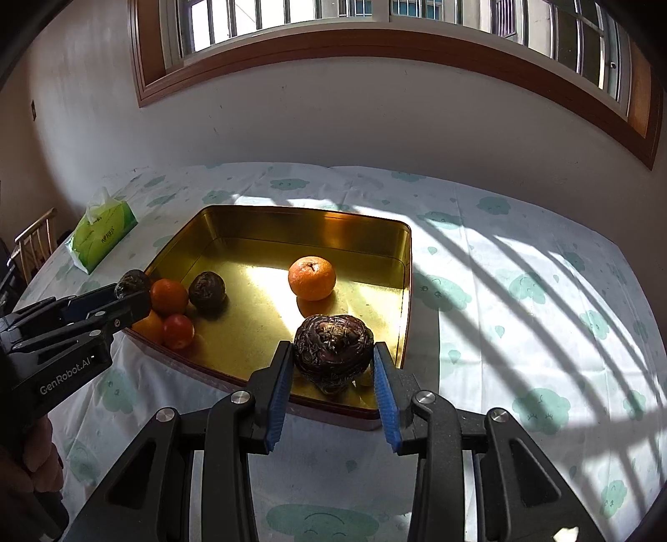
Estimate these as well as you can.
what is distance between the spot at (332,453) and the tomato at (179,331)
The distance is about 15.4 cm.
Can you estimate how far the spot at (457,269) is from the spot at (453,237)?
Around 5.8 cm.
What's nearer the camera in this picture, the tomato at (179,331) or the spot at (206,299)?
The closer one is the tomato at (179,331).
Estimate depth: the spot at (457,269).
The spot at (457,269) sits about 25.5 cm away.
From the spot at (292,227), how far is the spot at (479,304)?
approx 21.0 cm
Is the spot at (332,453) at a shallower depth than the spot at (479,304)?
yes
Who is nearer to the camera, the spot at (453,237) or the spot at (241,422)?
Looks like the spot at (241,422).
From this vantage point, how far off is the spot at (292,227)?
Looks like 27.0 cm.
